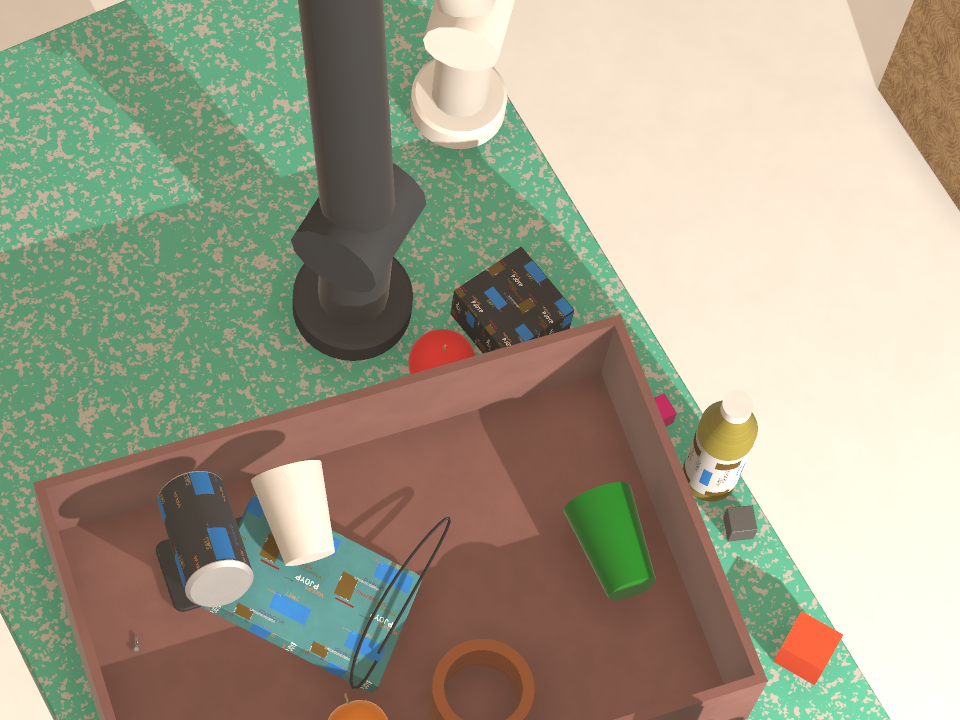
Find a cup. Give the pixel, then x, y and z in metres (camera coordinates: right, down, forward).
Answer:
[612,539], at (0.130, 0.176, 2.730)

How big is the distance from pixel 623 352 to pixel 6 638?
1.191 metres

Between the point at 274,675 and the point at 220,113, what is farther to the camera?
the point at 220,113

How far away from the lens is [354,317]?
2.824m

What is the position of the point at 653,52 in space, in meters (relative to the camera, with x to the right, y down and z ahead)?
(0.252, -0.447, 4.051)

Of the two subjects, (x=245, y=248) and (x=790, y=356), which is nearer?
(x=245, y=248)

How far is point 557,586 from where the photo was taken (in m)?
2.774

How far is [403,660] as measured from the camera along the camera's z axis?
273.0 cm

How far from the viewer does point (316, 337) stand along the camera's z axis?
2835mm

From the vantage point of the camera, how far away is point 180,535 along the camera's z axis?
263.5cm

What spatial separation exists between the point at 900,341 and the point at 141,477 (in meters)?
1.500

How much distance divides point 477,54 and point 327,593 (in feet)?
1.843

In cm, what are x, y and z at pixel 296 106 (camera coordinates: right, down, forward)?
(-19.6, -27.1, 298.1)

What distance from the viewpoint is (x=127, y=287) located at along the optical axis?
2.877m

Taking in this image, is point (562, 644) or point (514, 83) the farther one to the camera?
point (514, 83)

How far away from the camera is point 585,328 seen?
2764 mm

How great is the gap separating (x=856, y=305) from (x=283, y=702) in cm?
145.9

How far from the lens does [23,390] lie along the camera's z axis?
9.253 feet
